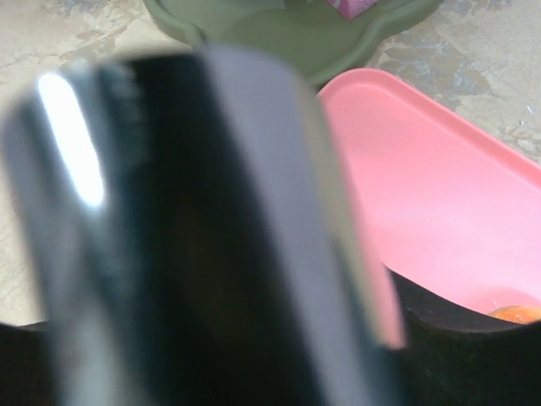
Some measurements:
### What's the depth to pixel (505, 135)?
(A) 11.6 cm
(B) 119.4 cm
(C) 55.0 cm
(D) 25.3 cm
(D) 25.3 cm

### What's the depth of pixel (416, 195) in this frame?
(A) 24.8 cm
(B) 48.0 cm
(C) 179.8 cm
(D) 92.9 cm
(A) 24.8 cm

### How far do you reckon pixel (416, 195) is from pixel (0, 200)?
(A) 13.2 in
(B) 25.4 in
(A) 13.2 in

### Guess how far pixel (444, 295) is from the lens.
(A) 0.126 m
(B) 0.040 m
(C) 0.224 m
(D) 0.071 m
(C) 0.224 m

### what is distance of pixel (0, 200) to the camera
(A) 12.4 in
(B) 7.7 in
(A) 12.4 in

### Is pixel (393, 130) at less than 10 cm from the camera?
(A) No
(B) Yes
(A) No

